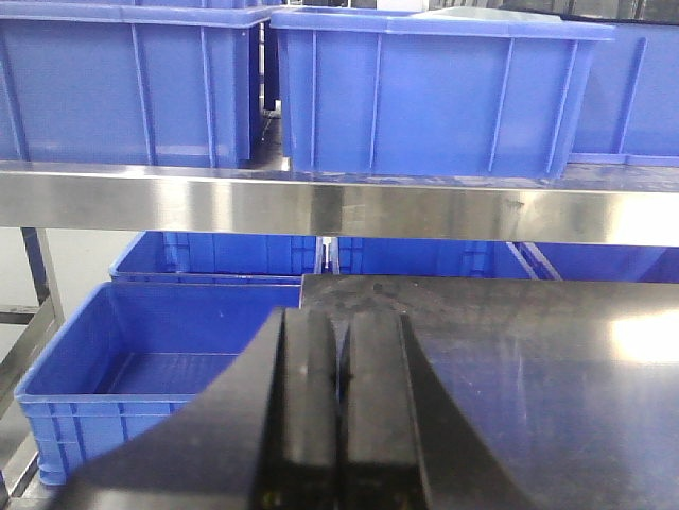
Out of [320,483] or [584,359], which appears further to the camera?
[584,359]

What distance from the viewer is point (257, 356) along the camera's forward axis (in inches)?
3.80

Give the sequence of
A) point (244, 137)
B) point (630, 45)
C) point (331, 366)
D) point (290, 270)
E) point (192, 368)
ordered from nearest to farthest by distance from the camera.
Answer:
point (331, 366) < point (244, 137) < point (630, 45) < point (192, 368) < point (290, 270)

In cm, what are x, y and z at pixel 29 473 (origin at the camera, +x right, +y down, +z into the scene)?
(-43.6, 35.5, 77.3)

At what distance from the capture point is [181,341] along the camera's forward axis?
1.052 metres

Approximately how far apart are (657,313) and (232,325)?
2.429 ft

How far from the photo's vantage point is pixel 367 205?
532 millimetres

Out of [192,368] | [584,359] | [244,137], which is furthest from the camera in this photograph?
[192,368]

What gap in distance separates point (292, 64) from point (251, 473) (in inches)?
20.54

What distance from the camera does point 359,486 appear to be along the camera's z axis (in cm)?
7.4

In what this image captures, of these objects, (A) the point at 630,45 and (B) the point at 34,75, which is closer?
(B) the point at 34,75

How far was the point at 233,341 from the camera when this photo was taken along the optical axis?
1.053 m

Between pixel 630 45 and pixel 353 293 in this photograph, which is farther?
pixel 630 45

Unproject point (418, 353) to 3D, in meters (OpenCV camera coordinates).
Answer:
(0.018, 0.024, 0.102)

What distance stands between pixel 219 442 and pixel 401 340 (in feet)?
0.150

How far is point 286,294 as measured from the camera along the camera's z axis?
1018mm

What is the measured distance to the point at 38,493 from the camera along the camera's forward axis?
74.7cm

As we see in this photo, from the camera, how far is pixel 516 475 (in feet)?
1.130

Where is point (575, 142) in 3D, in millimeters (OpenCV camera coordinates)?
(324, -116, 679)

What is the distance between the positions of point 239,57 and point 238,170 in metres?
0.114

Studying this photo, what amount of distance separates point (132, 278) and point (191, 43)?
632 mm

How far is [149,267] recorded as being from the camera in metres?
1.233

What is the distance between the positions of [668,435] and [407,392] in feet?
1.229
